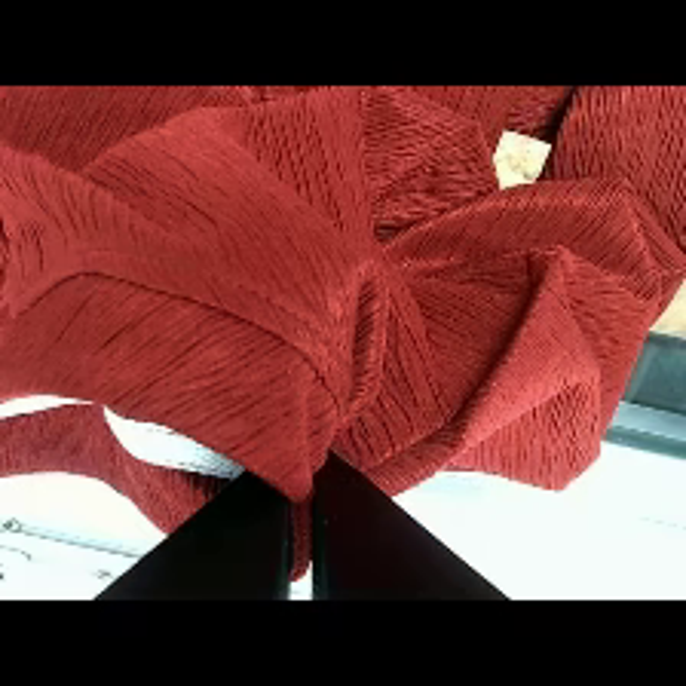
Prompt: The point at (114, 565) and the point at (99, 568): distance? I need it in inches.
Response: ~0.4 inches

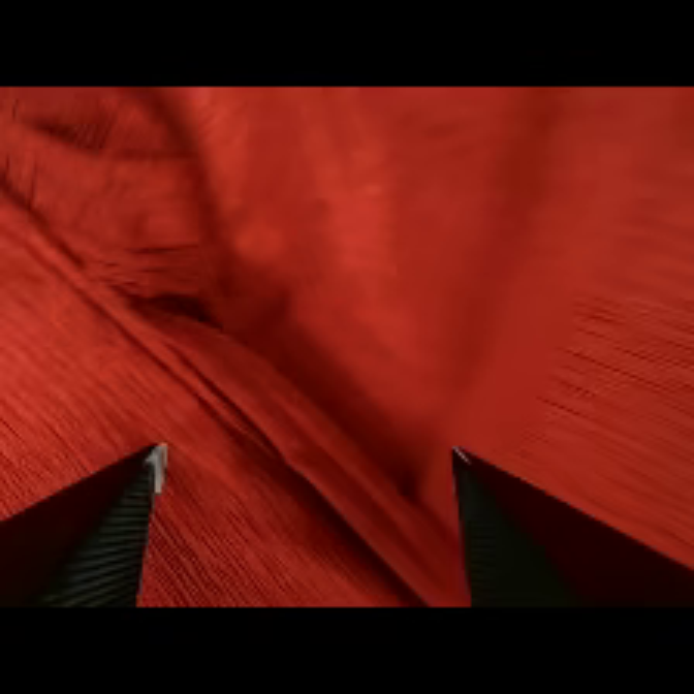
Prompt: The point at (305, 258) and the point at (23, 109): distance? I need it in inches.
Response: ~4.9 inches

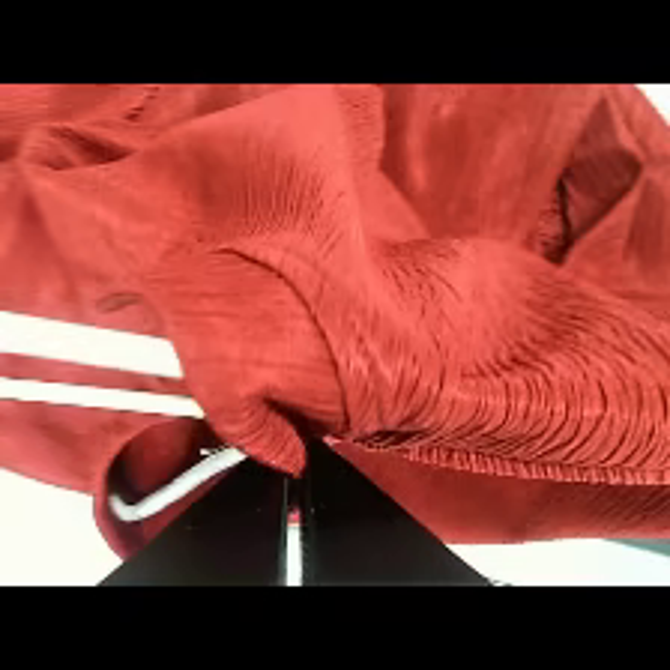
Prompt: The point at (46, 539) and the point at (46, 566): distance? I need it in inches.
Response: ~0.6 inches

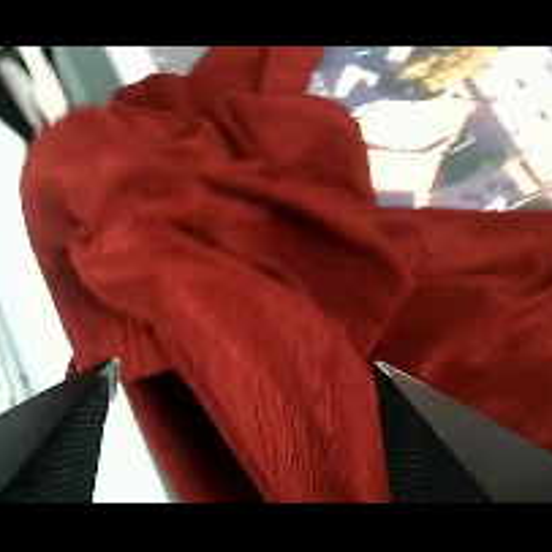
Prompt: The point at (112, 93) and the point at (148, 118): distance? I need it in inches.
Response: ~3.0 inches

